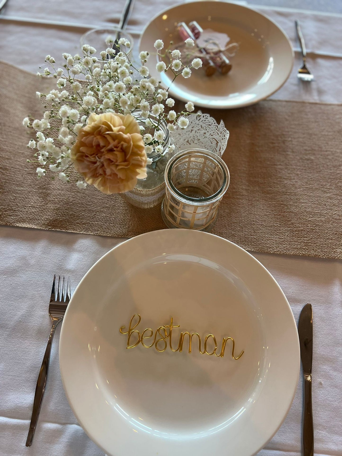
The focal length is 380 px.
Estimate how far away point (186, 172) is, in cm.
46.9
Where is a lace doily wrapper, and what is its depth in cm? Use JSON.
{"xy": [202, 134], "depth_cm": 49.3}
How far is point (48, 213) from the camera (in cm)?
50.6
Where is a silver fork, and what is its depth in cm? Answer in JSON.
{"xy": [56, 318], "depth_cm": 44.6}
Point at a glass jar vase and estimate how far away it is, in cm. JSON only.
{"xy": [154, 170], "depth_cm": 44.6}
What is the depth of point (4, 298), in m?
0.459
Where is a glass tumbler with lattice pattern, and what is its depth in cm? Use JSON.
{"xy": [194, 188], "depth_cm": 48.8}
